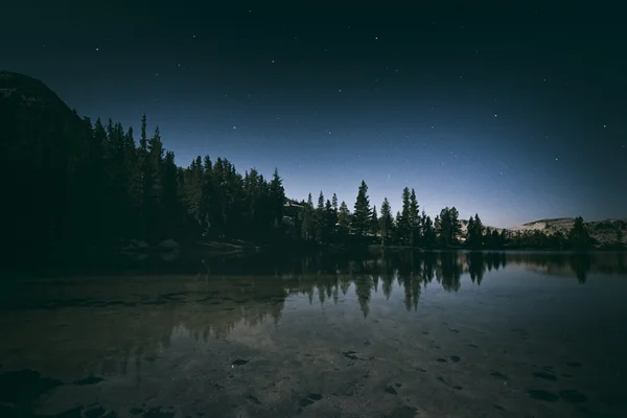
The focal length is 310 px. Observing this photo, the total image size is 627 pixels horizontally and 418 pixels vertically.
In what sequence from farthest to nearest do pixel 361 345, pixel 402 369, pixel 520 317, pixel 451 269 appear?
pixel 451 269
pixel 520 317
pixel 361 345
pixel 402 369

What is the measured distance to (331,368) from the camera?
26.5ft

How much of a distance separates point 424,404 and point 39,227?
183ft

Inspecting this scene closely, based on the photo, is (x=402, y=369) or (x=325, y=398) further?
(x=402, y=369)

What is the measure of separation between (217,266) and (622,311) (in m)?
32.7

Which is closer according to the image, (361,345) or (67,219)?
(361,345)

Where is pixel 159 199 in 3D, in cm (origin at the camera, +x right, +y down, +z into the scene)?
(-3502, -226, 6975)

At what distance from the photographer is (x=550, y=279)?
89.6 feet

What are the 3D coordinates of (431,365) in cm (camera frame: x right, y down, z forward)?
(320, 425, 835)

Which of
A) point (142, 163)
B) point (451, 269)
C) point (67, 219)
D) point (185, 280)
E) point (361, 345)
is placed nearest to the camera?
point (361, 345)

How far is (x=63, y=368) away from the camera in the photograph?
7.89 metres

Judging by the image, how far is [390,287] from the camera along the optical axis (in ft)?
71.3

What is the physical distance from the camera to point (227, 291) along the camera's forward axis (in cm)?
1955

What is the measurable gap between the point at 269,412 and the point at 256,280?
1866 centimetres

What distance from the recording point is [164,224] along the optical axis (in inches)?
2694

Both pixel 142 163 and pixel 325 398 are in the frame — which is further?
pixel 142 163

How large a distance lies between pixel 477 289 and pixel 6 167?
2338 inches

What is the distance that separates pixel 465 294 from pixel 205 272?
22.6 m

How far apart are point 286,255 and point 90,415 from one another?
53.8 m

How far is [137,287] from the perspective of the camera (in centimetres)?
2034

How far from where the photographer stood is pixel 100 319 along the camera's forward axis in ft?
41.8

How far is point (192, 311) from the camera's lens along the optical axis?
1400cm

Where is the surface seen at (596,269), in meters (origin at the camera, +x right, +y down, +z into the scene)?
(33.84, 7.19, 36.75)
